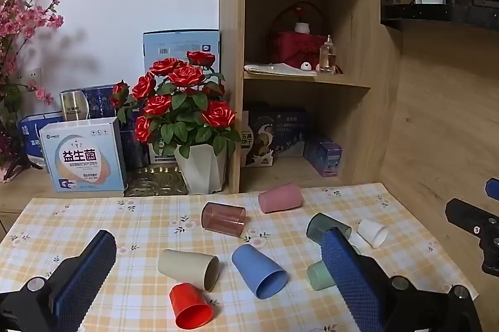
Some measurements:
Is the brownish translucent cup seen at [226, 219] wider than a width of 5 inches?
Nope
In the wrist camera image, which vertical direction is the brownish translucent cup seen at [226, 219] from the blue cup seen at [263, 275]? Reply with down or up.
up
